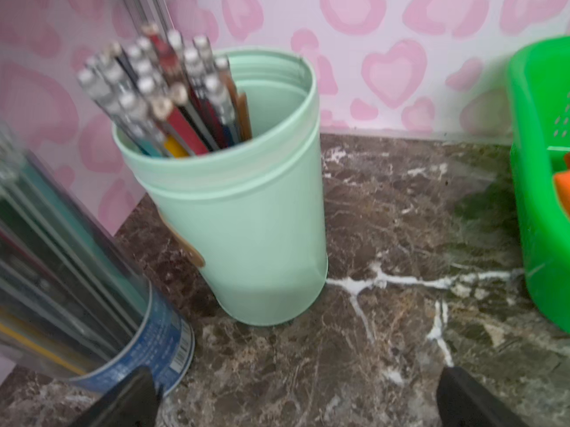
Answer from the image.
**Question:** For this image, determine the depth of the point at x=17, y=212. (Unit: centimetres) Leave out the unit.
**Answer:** 11.1

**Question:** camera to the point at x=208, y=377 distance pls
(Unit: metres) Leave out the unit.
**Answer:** 0.220

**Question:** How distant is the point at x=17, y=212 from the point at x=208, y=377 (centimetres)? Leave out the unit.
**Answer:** 16.3

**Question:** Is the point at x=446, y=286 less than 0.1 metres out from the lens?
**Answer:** no

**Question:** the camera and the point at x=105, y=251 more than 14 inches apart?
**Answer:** no

